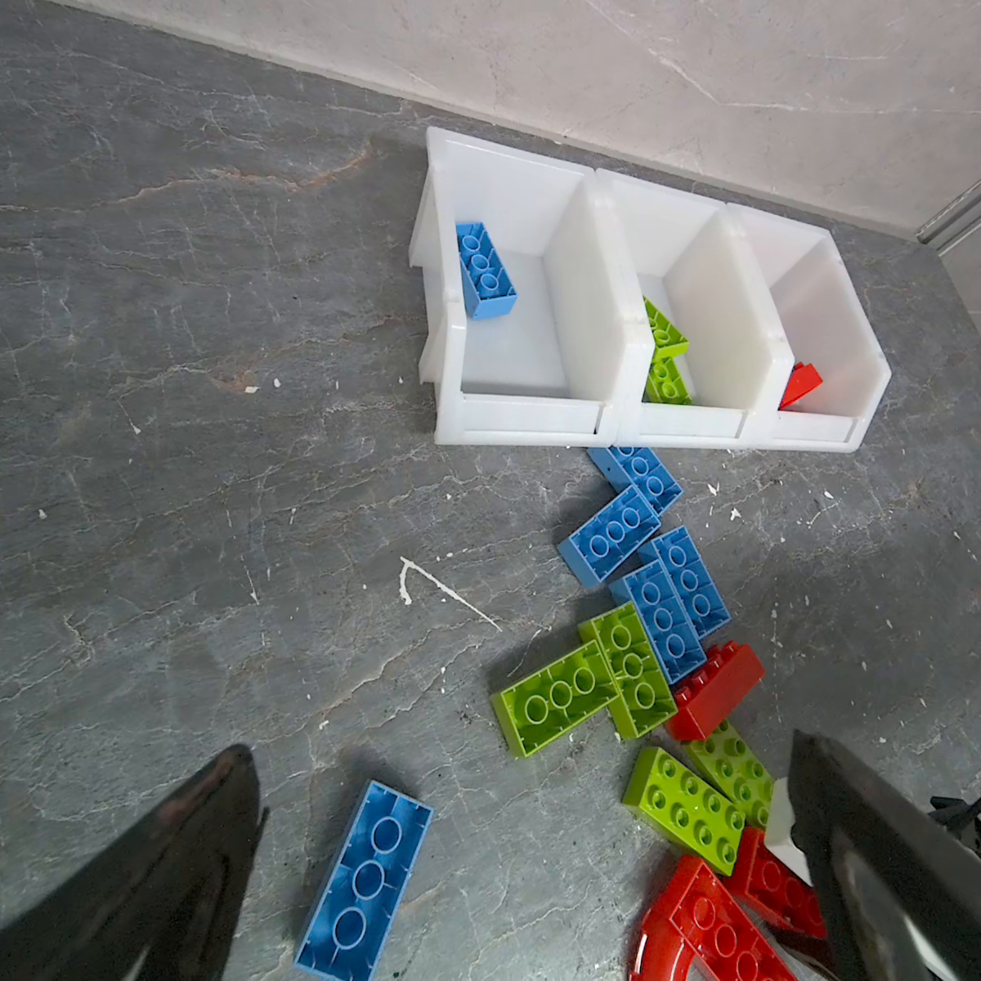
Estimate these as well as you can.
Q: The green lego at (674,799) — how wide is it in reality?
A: The green lego at (674,799) has a width of 34 mm.
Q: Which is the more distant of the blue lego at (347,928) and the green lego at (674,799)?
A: In terms of distance to the camera, between the blue lego at (347,928) and the green lego at (674,799) the larger belongs to the green lego.
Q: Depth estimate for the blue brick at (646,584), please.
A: The z-distance from the camera to the blue brick at (646,584) is 342 mm.
